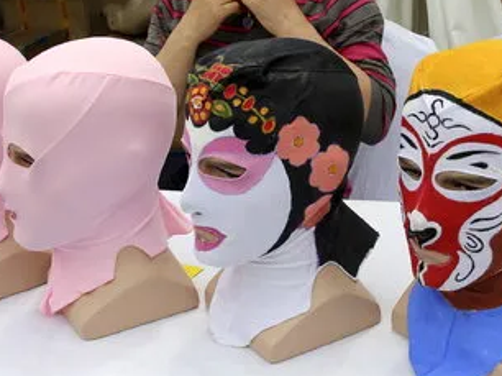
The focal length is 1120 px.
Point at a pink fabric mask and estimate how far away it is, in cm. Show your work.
Position in the image: (87, 160)
Opposite edges: (81, 294), (94, 38)
Apparent size = sqrt((94 - 81)^2 + (294 - 38)^2) = 256 px
Actual size ≈ 31.2 cm
Depth = focal length * actual size / apparent size = 1120 * 31.2 / 256 = 136.5 cm
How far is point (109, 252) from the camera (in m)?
1.432
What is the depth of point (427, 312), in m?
1.329
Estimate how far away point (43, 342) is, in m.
1.410
